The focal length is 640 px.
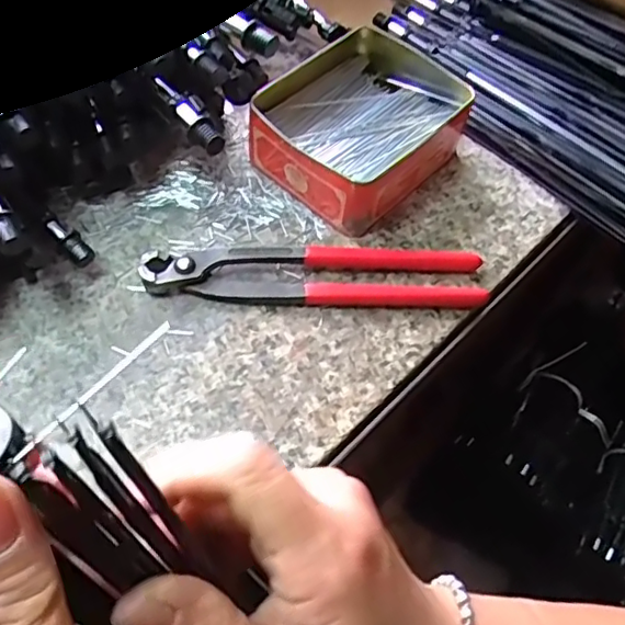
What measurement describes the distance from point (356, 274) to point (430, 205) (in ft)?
0.25

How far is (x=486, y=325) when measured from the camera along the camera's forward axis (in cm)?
92.5

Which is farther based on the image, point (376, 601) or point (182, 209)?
point (182, 209)

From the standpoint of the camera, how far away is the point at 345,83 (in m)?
0.43

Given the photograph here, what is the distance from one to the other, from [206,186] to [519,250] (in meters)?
0.20

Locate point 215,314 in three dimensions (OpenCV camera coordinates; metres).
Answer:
(-0.055, 0.001, 0.361)

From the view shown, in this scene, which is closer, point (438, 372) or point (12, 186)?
point (12, 186)

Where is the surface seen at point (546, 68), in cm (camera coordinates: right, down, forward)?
(16.6, -17.3, 45.2)

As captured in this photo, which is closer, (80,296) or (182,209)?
(80,296)

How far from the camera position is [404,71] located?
43.1 cm

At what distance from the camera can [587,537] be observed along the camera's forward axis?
86.3cm

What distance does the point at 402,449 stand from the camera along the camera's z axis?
40.70 inches

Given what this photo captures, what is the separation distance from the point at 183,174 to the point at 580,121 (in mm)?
271

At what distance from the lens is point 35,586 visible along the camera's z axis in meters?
0.12

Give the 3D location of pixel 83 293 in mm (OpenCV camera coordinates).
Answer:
(-130, -11, 362)

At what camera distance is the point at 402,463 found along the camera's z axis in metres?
1.03

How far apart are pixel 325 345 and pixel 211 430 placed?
0.256 ft

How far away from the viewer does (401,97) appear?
16.87 inches

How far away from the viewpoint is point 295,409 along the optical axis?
0.33m

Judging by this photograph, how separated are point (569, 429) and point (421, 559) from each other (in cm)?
32.6

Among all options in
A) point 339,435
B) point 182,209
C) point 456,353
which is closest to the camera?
point 339,435

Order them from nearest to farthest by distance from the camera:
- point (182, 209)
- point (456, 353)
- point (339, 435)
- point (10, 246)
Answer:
1. point (10, 246)
2. point (339, 435)
3. point (182, 209)
4. point (456, 353)

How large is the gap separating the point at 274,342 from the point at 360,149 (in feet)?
0.45
